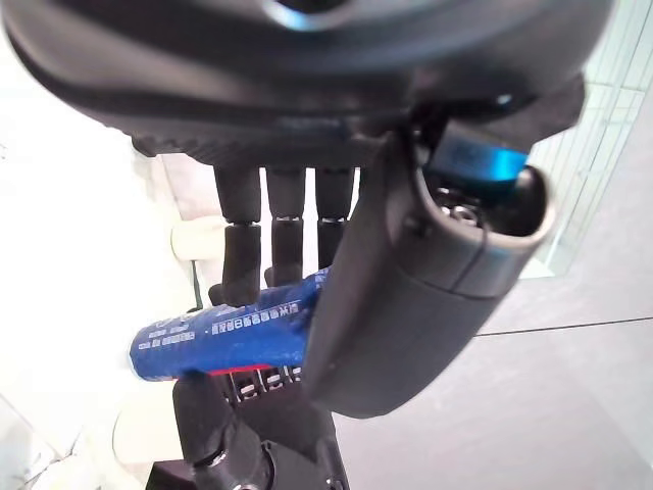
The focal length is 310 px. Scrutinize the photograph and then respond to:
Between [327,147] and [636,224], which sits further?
[636,224]

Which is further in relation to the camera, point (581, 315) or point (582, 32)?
point (581, 315)

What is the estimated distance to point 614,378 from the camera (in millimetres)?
852

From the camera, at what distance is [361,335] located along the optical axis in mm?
64

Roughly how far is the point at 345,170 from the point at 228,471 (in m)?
0.143

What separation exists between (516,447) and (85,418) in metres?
1.039

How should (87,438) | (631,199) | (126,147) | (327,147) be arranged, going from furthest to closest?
(631,199) → (126,147) → (87,438) → (327,147)

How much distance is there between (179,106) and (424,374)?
0.068 metres

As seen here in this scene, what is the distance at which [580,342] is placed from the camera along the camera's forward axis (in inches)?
32.06

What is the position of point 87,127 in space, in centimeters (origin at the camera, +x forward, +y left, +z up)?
(43.3, 33.8, 17.9)

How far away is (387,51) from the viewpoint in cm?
3.9

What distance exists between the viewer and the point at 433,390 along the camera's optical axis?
80.1 centimetres

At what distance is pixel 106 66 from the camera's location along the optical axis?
42 mm

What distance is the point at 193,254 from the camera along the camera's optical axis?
0.593 m

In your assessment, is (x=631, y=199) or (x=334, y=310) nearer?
(x=334, y=310)

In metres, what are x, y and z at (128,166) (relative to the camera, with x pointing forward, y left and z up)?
(0.501, 0.323, 0.141)

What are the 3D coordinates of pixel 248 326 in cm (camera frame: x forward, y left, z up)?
(12.8, 3.3, -3.0)

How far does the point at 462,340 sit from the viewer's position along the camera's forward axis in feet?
0.195

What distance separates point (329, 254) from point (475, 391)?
0.852 meters

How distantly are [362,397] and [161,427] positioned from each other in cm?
41.7

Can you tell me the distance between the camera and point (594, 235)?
0.731m

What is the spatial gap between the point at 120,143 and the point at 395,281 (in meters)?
0.573

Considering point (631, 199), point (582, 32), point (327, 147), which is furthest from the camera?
point (631, 199)
